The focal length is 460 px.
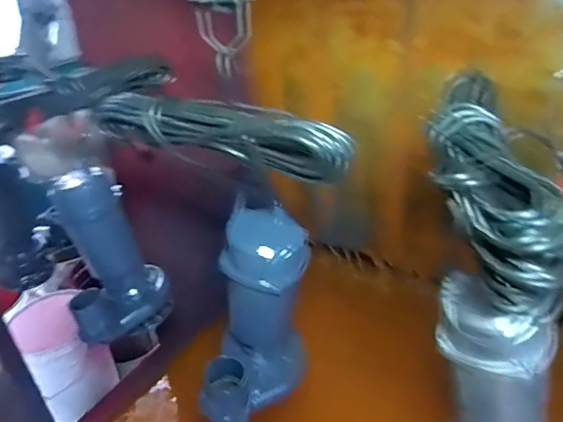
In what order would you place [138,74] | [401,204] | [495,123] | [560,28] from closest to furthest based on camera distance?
[495,123], [138,74], [560,28], [401,204]

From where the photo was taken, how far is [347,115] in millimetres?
1406

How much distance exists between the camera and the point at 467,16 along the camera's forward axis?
3.645ft

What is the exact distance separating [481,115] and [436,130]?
47mm

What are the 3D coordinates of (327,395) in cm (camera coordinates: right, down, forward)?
(21.4, 85.5, 214.8)

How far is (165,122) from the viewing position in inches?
22.87

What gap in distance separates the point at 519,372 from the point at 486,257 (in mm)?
283

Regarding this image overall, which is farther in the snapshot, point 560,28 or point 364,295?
point 364,295

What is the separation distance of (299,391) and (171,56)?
170.5 centimetres

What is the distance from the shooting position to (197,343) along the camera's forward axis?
1.704 meters

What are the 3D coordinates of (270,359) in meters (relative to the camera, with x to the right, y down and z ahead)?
(-0.021, 0.286, 0.891)

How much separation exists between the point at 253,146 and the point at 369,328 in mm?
1701

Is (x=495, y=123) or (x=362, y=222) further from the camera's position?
(x=362, y=222)

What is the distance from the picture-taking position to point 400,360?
1.881 metres

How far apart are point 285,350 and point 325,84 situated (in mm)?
821

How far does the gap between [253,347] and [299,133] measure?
0.536 m

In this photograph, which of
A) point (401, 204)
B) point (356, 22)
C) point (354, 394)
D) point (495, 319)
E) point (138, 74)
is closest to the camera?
point (495, 319)

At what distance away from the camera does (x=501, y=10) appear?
106.0 cm

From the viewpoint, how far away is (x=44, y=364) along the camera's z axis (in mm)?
1500

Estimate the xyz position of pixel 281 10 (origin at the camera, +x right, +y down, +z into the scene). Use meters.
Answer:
(0.000, -0.582, 1.342)

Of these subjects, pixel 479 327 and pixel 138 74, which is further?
pixel 138 74

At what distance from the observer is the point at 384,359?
194.0 cm

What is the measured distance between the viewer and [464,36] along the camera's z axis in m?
1.132
